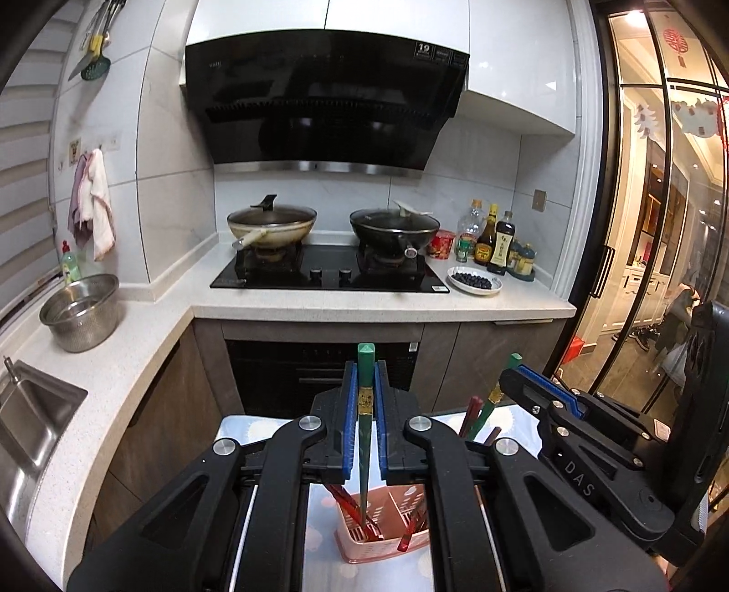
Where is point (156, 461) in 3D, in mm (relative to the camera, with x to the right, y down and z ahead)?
(-473, 377, 421)

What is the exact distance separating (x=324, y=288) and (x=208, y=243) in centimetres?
62.6

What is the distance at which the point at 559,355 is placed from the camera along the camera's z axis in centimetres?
100.4

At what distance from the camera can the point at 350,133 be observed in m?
0.94

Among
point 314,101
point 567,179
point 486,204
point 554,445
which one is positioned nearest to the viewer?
point 554,445

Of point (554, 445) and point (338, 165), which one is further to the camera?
point (338, 165)

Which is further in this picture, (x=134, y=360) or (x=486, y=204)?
(x=486, y=204)

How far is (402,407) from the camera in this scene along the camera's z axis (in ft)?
0.29

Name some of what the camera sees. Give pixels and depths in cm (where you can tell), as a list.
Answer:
- pink slotted utensil basket [387,542]
- white counter [319,305]: 74.1 cm
- steel bowl [82,310]
- sink [28,424]

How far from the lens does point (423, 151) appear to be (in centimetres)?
100.7

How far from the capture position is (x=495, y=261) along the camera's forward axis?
1075 mm

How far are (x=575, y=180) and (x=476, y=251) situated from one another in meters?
0.56

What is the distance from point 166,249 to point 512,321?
1.15 meters

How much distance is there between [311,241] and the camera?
47.95 inches

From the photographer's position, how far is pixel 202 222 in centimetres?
99.1

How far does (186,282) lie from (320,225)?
2.102ft

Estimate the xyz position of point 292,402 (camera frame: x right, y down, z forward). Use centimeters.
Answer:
(-25.2, 37.4, 90.4)

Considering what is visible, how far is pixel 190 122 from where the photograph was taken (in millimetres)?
713
